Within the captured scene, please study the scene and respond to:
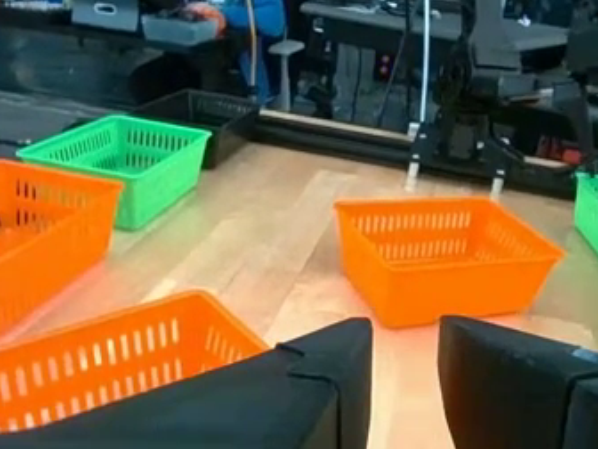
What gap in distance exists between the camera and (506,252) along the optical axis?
0.560 meters

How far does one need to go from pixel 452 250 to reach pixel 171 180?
32.3 centimetres

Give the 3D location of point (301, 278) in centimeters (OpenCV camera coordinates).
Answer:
(0.4, 5.2, 55.2)

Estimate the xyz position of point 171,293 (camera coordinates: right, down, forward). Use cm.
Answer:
(-10.9, 6.0, 51.1)

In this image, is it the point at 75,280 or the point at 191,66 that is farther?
the point at 191,66

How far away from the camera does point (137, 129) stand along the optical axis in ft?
2.475

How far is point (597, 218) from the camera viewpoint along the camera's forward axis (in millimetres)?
644

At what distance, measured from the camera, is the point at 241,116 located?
0.862 meters

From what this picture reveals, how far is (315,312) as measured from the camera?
0.499 m

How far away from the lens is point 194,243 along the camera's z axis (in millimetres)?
604

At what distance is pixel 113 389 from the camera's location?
0.362m

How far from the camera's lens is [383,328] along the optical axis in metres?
0.493

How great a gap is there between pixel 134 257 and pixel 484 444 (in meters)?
0.523

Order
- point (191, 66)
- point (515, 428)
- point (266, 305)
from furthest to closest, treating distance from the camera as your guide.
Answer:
1. point (191, 66)
2. point (266, 305)
3. point (515, 428)

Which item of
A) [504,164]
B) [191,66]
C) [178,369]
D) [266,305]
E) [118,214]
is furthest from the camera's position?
[191,66]

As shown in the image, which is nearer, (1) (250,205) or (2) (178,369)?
(2) (178,369)

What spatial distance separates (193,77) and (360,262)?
5.851ft

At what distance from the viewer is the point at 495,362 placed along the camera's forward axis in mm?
77

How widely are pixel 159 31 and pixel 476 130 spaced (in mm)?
1583

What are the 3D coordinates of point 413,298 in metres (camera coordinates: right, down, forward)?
(0.097, 0.062, 0.475)

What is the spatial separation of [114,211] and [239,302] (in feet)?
0.505

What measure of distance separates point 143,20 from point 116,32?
0.153 m

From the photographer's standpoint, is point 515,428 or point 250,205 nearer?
point 515,428
